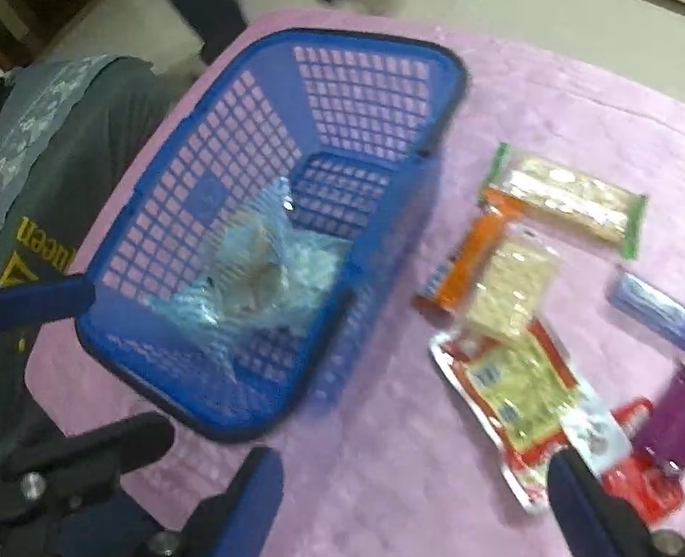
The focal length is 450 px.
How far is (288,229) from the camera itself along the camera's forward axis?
0.925ft

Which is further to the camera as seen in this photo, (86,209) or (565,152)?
(86,209)

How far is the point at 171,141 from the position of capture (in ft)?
0.928

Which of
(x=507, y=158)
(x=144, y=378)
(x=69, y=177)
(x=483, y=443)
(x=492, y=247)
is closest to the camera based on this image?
(x=144, y=378)

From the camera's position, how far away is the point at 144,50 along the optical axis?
149.9cm

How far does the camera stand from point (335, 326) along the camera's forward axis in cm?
19.7

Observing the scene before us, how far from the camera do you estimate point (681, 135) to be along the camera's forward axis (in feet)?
1.062

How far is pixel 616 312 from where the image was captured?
0.281 m

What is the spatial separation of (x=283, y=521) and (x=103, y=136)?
0.659 metres

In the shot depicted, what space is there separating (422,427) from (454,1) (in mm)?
1295

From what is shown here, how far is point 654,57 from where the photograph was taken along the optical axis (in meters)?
0.895

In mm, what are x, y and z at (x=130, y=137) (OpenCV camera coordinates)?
(-381, -257, 701)

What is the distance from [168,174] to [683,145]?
44.2cm

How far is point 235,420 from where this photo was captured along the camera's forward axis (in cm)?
19.1

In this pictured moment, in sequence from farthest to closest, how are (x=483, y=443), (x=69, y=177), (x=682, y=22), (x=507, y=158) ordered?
(x=682, y=22) → (x=69, y=177) → (x=507, y=158) → (x=483, y=443)

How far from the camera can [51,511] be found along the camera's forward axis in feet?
0.257

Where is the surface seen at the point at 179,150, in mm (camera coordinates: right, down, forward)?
(-114, -90, 286)

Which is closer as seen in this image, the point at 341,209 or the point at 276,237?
the point at 276,237

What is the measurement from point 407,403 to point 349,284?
12.9 cm

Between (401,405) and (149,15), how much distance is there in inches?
84.13

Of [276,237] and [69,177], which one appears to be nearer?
[276,237]

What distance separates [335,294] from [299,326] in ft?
0.338

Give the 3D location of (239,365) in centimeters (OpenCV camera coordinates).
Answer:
(-8.0, 6.5, 33.2)
